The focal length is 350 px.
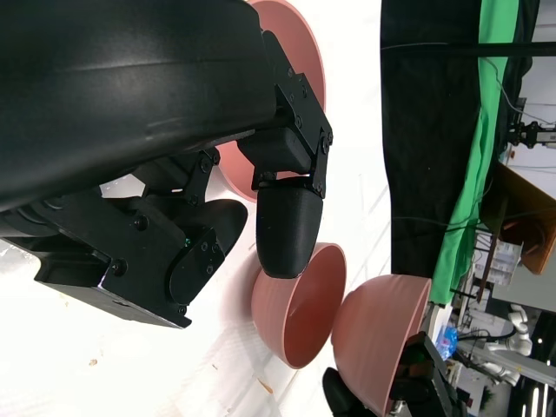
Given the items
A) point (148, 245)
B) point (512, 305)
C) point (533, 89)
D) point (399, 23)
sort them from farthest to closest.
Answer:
point (512, 305) → point (533, 89) → point (399, 23) → point (148, 245)

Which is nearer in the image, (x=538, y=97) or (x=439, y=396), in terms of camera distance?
(x=439, y=396)

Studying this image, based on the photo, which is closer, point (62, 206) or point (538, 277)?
point (62, 206)

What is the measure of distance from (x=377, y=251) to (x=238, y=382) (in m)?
0.387

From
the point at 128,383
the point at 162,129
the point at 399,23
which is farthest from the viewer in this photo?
the point at 399,23

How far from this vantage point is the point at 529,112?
1.790m

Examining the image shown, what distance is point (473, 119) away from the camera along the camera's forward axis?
2.547ft

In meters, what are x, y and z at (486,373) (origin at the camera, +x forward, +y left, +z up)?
(2.678, -1.605, -1.302)

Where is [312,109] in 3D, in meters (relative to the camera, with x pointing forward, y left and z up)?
(0.124, -0.011, 0.036)

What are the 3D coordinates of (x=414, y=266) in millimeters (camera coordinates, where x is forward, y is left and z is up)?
(1089, -419, -183)

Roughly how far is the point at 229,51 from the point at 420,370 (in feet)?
0.822

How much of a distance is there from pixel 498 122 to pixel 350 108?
0.815m

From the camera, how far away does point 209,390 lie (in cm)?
30.6

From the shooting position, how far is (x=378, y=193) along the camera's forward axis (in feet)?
1.921

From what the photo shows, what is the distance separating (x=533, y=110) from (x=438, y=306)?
129.5 centimetres

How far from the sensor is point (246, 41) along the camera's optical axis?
3.22 inches

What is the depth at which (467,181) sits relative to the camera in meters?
0.856

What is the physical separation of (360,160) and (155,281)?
0.434 meters

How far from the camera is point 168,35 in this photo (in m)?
0.064

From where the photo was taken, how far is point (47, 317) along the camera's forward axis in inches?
6.88

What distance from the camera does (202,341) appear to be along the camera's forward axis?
0.286m

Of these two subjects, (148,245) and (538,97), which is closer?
(148,245)

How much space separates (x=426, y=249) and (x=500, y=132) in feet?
1.504
